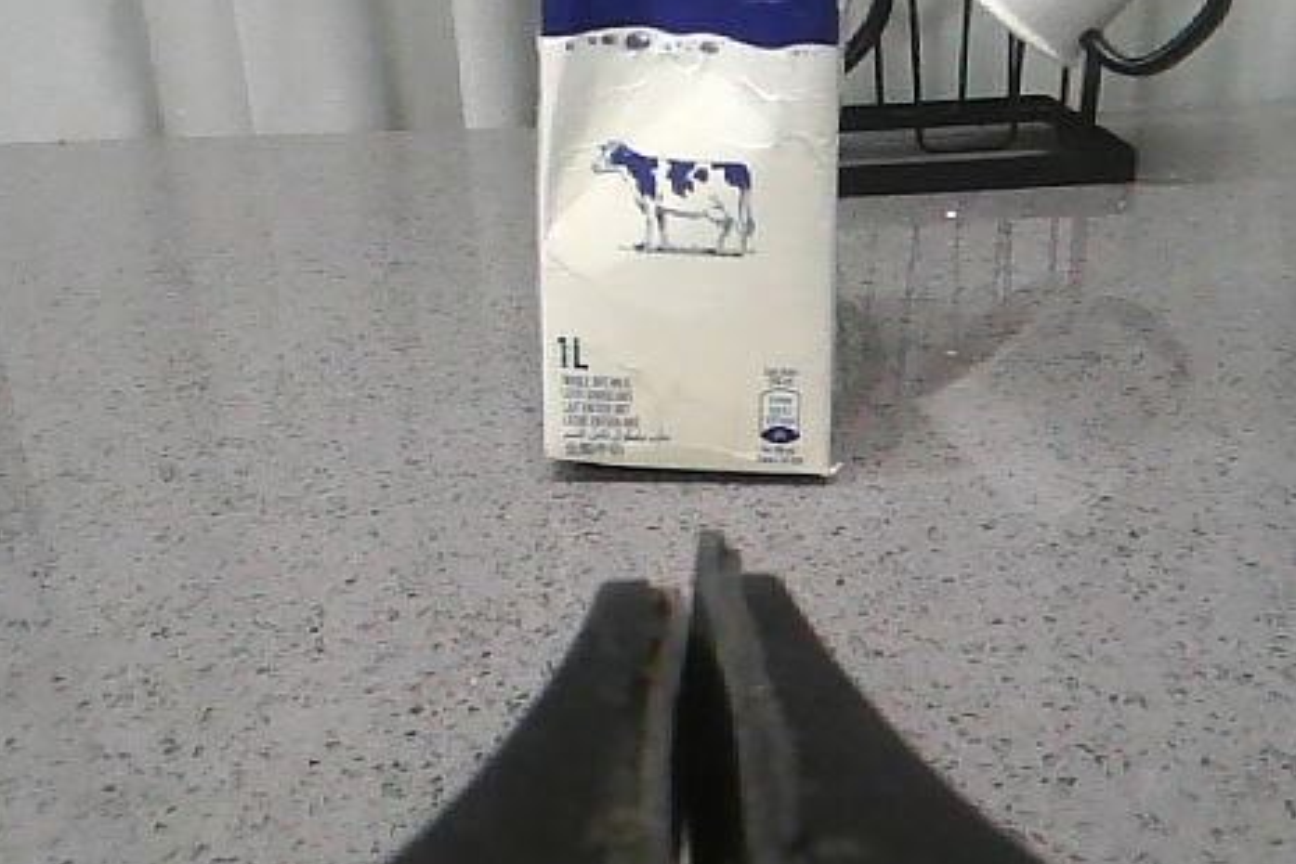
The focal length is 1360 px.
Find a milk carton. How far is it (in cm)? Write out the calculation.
Pixel: (689, 57)
Edge pixels: (542, 111), (837, 111)
Apparent size = 837 − 542 = 295 px
True size ≈ 6.9 cm
Depth = focal length × true size / apparent size = 1360 × 6.9 / 295 = 31.8 cm
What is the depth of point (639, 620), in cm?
10.9
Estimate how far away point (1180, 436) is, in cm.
36.7
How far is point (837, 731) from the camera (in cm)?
8.9
